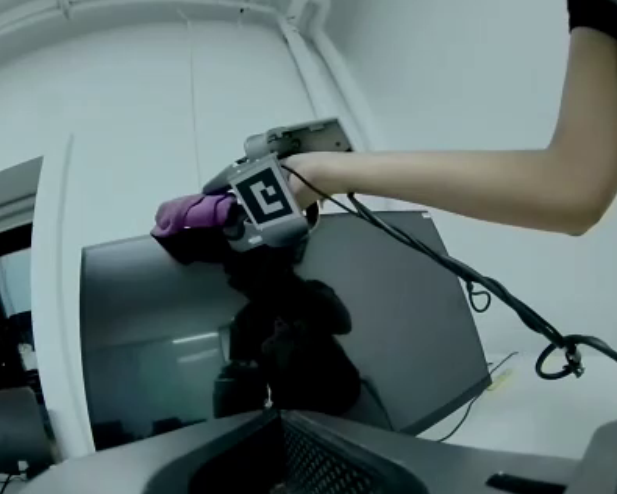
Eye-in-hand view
Please give distance of the surface at (x=203, y=138) from the surface at (x=296, y=108).
A. 86.3cm
B. 163.3cm
C. 308.9cm
D. 45.6cm
D. 45.6cm
Do you think the surface at (x=283, y=200) or the surface at (x=296, y=108) is closer to the camera?
A. the surface at (x=296, y=108)
B. the surface at (x=283, y=200)
B. the surface at (x=283, y=200)
What's the distance from my viewpoint to the surface at (x=417, y=93)?
A. 107.4cm
B. 174.3cm
C. 282.9cm
D. 66.2cm
A. 107.4cm
What's the length of the vector from the surface at (x=447, y=315) to the surface at (x=283, y=200)?
A. 36.9cm
B. 57.3cm
A. 36.9cm
For this photo, is the surface at (x=203, y=138) or the surface at (x=141, y=411) closer to the camera?
A. the surface at (x=141, y=411)
B. the surface at (x=203, y=138)
A. the surface at (x=141, y=411)
How far is the surface at (x=417, y=93) from the surface at (x=141, y=411)?
A. 150.1cm
B. 288.1cm
C. 78.2cm
D. 552.7cm
A. 150.1cm
Can you tell how far the surface at (x=266, y=390) is from the camera?
A. 5.6cm
B. 11.7cm
C. 51.6cm
D. 24.6cm
D. 24.6cm
Where along the depth axis is the surface at (x=447, y=315), counting from the camera?
A. 38.9cm
B. 72.2cm
A. 38.9cm
